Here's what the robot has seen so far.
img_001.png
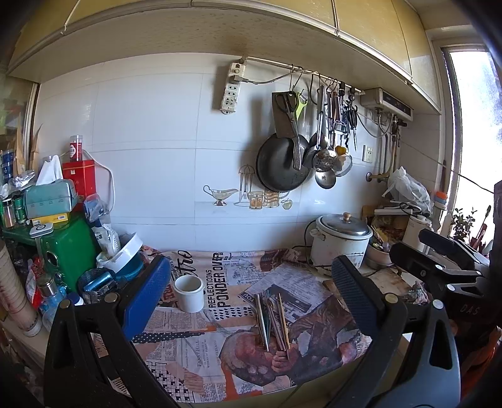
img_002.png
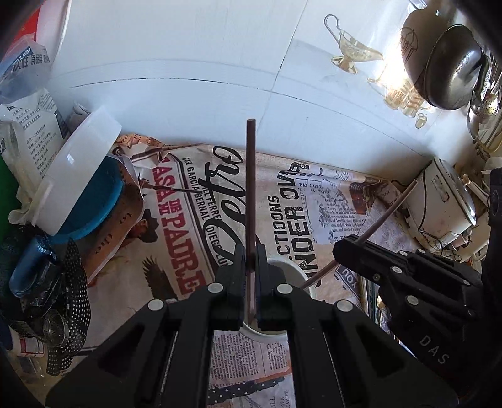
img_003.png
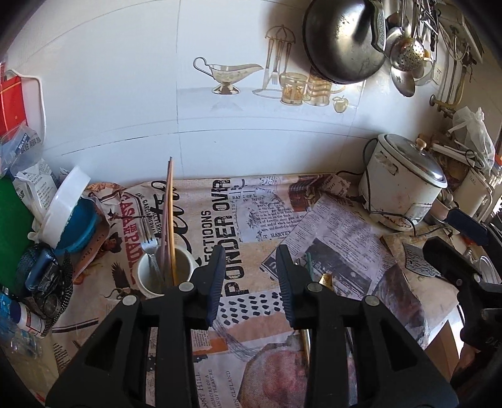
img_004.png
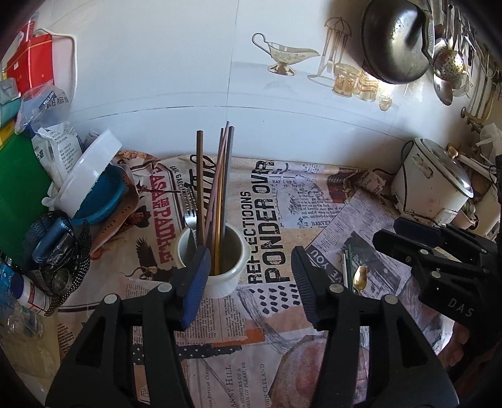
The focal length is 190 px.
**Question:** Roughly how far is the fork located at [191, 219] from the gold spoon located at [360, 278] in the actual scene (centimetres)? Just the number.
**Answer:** 31.4

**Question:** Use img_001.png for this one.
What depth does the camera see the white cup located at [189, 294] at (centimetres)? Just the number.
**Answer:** 47.2

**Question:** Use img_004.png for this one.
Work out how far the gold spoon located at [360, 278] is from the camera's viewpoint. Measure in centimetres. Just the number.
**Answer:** 30.3

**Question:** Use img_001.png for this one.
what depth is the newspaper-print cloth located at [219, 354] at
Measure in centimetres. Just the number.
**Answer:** 36.7

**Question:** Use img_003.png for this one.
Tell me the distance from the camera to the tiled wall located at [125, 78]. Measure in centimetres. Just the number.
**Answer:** 25.3

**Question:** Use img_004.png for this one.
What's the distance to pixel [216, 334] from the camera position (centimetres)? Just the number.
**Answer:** 22.7

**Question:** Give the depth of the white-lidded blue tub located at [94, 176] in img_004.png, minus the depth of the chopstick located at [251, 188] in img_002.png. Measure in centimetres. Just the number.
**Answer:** 9.9

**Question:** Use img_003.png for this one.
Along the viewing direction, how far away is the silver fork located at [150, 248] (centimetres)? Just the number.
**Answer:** 25.1

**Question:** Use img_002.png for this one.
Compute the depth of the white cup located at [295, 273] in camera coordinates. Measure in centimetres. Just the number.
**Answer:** 18.9

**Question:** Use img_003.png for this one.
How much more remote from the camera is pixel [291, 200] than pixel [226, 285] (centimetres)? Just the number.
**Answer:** 18.9

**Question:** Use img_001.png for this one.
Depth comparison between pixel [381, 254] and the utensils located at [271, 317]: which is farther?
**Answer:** pixel [381, 254]

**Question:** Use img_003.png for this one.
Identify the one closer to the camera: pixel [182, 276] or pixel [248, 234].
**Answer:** pixel [182, 276]

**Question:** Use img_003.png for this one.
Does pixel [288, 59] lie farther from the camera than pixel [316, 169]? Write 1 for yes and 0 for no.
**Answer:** 0

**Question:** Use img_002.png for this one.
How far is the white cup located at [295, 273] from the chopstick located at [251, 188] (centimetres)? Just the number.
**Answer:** 11.3

